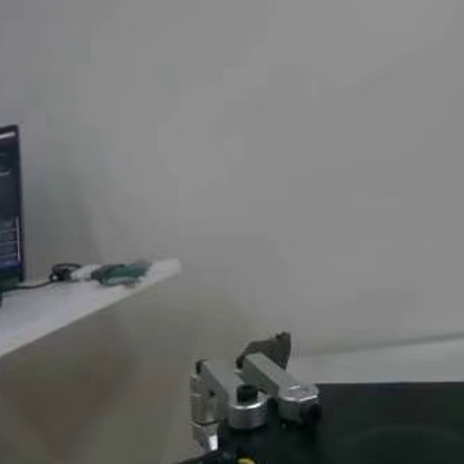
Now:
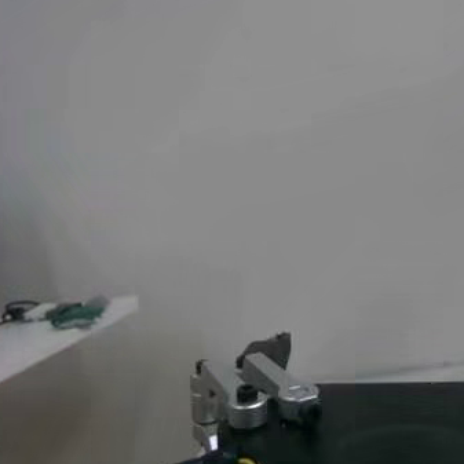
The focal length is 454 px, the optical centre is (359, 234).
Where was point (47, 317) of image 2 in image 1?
[92, 277]
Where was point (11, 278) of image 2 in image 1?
[56, 243]
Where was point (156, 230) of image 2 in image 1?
[194, 195]
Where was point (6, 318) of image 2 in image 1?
[53, 279]
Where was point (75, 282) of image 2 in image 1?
[115, 247]
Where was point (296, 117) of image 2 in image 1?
[334, 79]
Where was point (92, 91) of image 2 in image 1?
[131, 56]
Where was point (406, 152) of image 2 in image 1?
[446, 114]
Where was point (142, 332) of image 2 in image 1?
[181, 297]
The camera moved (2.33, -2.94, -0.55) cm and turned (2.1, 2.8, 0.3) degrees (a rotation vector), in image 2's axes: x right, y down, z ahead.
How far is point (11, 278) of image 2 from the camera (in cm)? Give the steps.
Same point in image 1: (56, 243)
Lens distortion: too large to triangulate
Depth by eye ~ 78.2 cm
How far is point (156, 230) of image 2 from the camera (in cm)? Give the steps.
Same point in image 1: (194, 195)
Lens distortion: small
Corrected for the turn = (194, 195) rotated by (-2.1, -2.8, -0.3) degrees = (169, 212)
Parallax in y = 212 - 230 = -18 px
Pixels from centre = 212 - 234 = -22 px
Depth = (focal length * move down - pixels from centre * move ahead) / parallax = (454 * (-2.94) - (-22) * (-0.55)) / (-18) = (-1334.76 - 12.1) / (-18) = -1346.86 / (-18) = 74.8 cm
